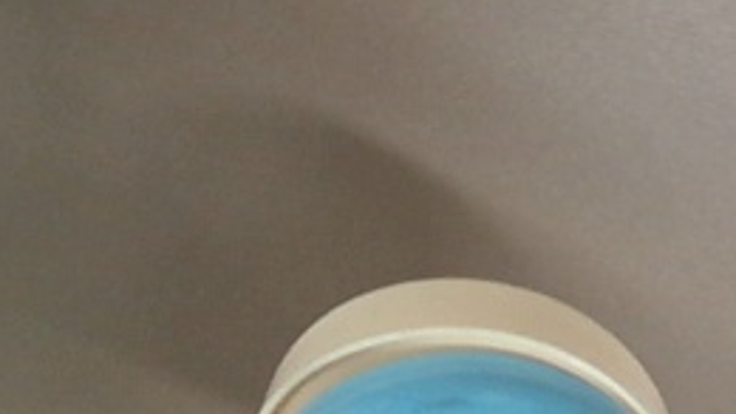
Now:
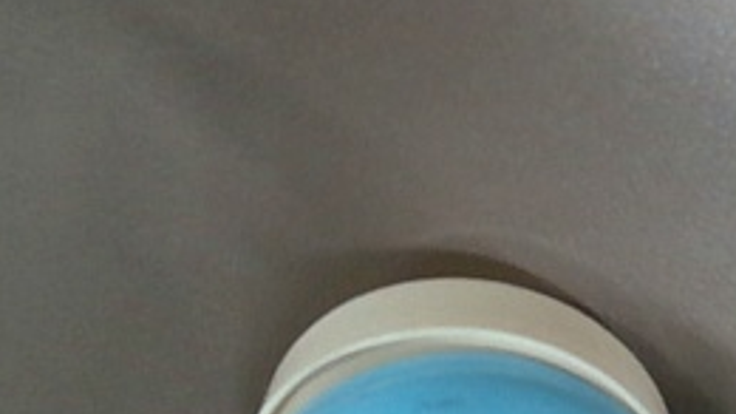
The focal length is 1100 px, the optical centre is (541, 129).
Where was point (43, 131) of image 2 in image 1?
[115, 118]
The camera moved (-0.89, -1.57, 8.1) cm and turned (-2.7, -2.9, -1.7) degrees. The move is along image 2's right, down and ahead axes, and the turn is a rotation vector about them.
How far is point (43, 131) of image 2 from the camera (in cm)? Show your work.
In image 1: (115, 118)
Lens distortion: small
Corrected for the turn = (115, 118) rotated by (2.7, 2.9, 1.7) degrees = (178, 55)
Parallax in x = 178 - 43 = 135 px
Pixels from centre = 178 - 541 = -363 px
Depth = (focal length * move right - pixels from centre * move ahead) / parallax = (1100 * (-0.89) - (-363) * 8.1) / 135 = (-979 - (-2940.3)) / 135 = 1961.3 / 135 = 14.5 cm
